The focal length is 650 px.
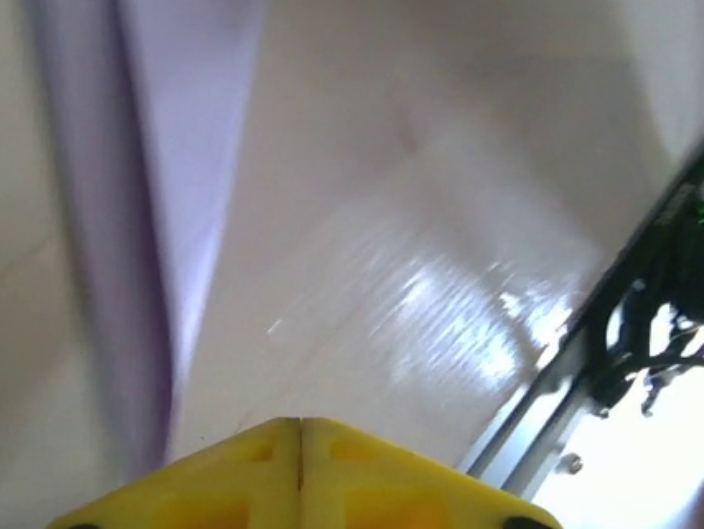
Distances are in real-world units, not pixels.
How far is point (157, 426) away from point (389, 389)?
3.10 inches

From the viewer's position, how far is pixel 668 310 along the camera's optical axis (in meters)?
0.35

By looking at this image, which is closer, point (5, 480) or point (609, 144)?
point (5, 480)

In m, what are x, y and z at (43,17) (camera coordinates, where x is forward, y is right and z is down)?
(0.090, -0.046, -0.037)

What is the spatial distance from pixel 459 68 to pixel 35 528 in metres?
0.15

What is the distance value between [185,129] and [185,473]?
6.3 centimetres

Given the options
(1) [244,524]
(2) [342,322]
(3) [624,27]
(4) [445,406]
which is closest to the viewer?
(1) [244,524]

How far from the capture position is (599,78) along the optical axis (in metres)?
0.25

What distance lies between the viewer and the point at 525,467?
0.930ft

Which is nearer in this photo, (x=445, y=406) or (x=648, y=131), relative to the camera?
(x=445, y=406)

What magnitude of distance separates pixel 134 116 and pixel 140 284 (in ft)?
0.10

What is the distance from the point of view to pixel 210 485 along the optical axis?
0.07 metres

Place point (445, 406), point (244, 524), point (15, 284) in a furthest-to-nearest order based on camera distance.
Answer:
point (445, 406) > point (15, 284) > point (244, 524)

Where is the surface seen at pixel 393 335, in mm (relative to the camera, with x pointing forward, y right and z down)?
(183, 11, 19)

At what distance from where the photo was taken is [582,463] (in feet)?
1.09

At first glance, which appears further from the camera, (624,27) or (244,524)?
(624,27)

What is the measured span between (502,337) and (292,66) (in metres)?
0.14

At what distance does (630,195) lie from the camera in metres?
0.31

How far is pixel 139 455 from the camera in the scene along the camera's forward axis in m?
0.12

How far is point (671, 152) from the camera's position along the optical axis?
347 mm

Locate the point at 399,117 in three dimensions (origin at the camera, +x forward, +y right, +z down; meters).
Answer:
(0.162, 0.012, -0.037)

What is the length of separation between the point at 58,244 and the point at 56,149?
0.02 meters

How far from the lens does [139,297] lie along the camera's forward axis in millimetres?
115
